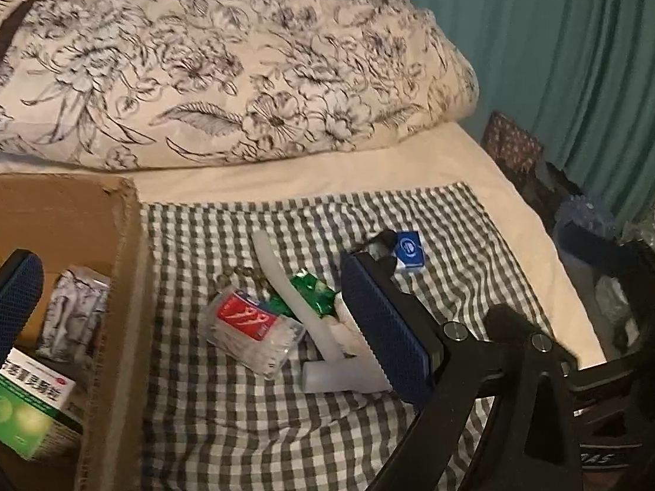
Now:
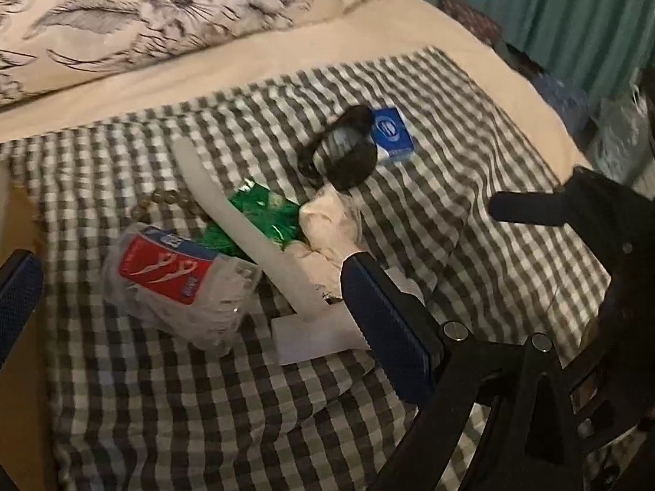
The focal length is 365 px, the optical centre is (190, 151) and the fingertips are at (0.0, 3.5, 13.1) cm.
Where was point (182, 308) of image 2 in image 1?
[251, 345]
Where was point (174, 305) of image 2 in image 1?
[247, 342]
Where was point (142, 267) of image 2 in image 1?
[233, 314]
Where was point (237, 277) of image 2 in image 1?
[290, 331]
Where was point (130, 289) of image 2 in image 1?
[211, 329]
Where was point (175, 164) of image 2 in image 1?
[253, 248]
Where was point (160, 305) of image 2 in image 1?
[234, 342]
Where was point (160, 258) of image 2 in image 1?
[246, 310]
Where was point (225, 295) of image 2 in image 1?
[281, 340]
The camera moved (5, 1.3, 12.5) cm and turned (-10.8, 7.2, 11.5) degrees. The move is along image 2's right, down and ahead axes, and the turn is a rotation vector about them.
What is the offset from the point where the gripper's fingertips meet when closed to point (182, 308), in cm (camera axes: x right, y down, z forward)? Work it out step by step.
Same point in image 1: (251, 345)
Lens distortion: too large to triangulate
Depth by eye ≈ 19.0 cm
Right of the camera ≈ -0.4 cm
Down from the camera ≈ 8.8 cm
From the fingertips = (right, down, depth) - fingertips = (-0.4, 8.8, 19.0) - (0.0, 3.5, 13.1) = (-0.4, 5.3, 5.9) cm
Between the fingers? no
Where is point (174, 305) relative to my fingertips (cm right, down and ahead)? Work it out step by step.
Same point in image 1: (247, 342)
Lens distortion: too large to triangulate
Depth by eye ≈ 19.1 cm
Right of the camera ≈ -0.9 cm
Down from the camera ≈ 8.6 cm
From the fingertips = (right, down, depth) - fingertips = (-0.9, 8.6, 19.1) - (0.0, 3.5, 13.1) = (-0.9, 5.1, 6.0) cm
Between the fingers? no
